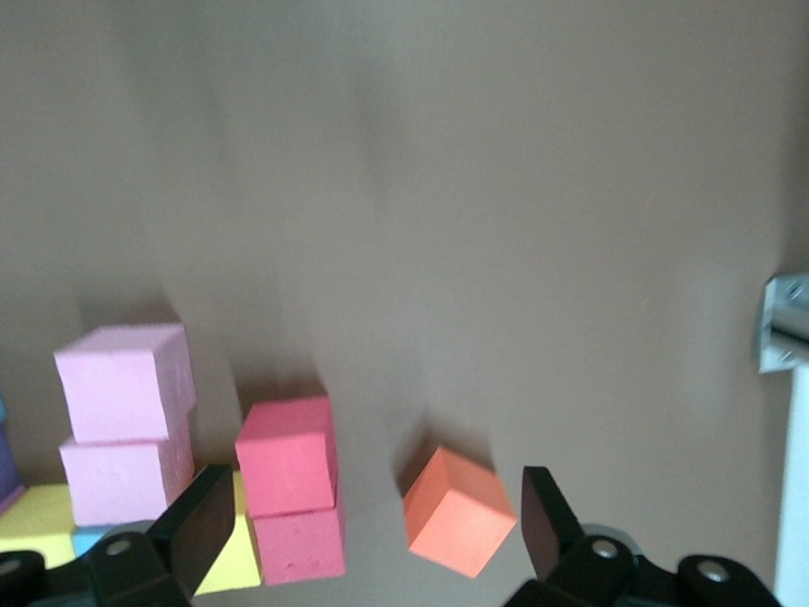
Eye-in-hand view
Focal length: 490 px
Using pixel coordinates with the origin at the top-left corner, does the pink block at (128,382) have a smaller x value than the pink-red foam cube at (301,546)?
Options: no | yes
yes
Starting at the middle of the photo, does the path to the pink block at (128,382) head towards or away from the left border?
Options: towards | away from
towards
